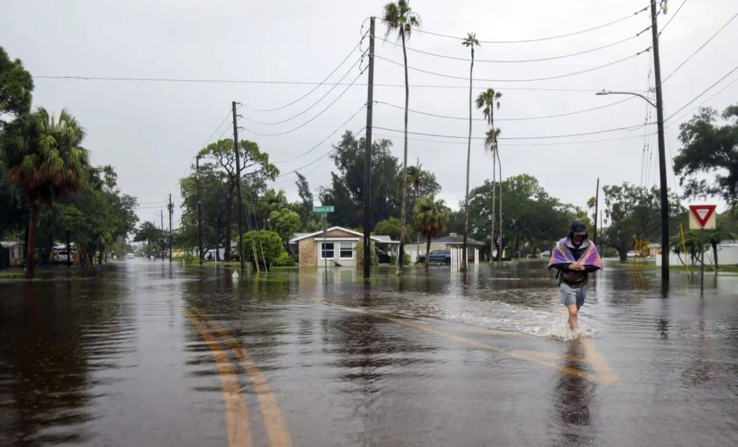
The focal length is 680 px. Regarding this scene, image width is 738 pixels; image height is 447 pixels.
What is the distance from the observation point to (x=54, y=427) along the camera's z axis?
547cm

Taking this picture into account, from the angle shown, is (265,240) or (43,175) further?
(265,240)

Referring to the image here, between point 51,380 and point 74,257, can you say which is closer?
point 51,380

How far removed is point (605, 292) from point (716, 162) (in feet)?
105

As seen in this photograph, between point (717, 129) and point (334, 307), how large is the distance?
40.0 m

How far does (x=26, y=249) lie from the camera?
177ft

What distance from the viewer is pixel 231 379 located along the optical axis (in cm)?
736

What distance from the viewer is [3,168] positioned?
40344 millimetres

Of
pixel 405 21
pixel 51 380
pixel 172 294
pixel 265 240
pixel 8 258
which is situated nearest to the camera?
pixel 51 380

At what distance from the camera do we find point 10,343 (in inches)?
412

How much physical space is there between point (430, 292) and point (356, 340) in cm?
1154

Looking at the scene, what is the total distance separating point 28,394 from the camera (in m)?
6.74

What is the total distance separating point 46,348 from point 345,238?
51.8 meters

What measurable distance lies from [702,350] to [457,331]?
3722 millimetres

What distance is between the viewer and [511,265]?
62281 mm

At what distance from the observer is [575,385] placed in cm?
683

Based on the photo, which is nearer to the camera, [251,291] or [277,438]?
[277,438]

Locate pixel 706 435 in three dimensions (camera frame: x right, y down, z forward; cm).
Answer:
(255, 160, 516)

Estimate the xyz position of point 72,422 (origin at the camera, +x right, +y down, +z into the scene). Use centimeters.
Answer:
(-244, 164, 564)

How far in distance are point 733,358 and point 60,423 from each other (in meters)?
7.71

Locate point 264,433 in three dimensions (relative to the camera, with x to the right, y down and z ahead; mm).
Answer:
(-806, 1613, 5262)

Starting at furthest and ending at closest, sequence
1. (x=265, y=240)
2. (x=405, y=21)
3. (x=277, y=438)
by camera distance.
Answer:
(x=265, y=240), (x=405, y=21), (x=277, y=438)

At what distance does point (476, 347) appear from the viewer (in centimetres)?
945
